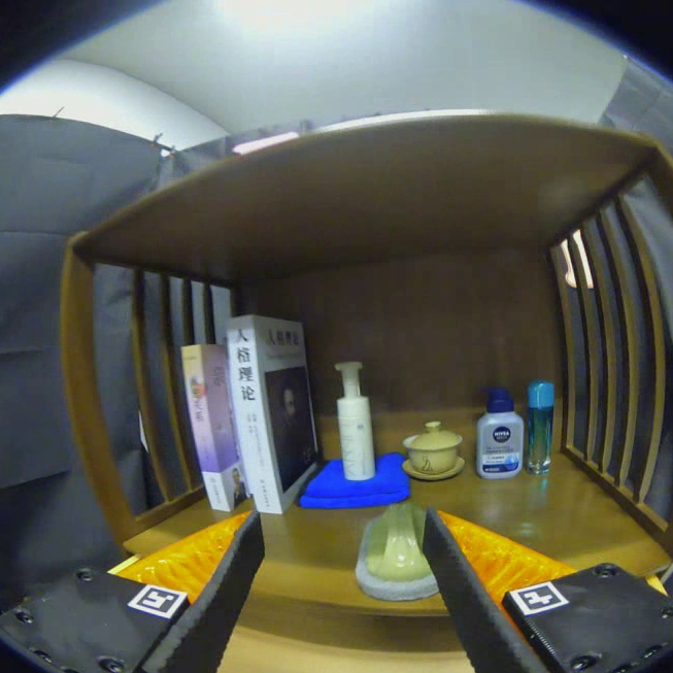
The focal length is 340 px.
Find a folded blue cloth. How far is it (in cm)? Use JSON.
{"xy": [354, 491], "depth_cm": 39.3}
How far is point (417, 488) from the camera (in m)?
0.42
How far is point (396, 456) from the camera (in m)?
0.51
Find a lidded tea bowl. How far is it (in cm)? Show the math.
Position in the image: (433, 450)
Opposite edges: (406, 451), (459, 451)
Apparent size = 459 - 406 = 53 px
True size ~ 7.1 cm
Distance = focal length * true size / apparent size = 340 * 7.1 / 53 = 45.5 cm
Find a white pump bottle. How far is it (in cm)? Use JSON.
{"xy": [356, 427], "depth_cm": 44.1}
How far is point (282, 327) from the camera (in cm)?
44.2
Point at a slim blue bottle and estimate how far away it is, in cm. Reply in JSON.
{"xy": [540, 427], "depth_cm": 39.4}
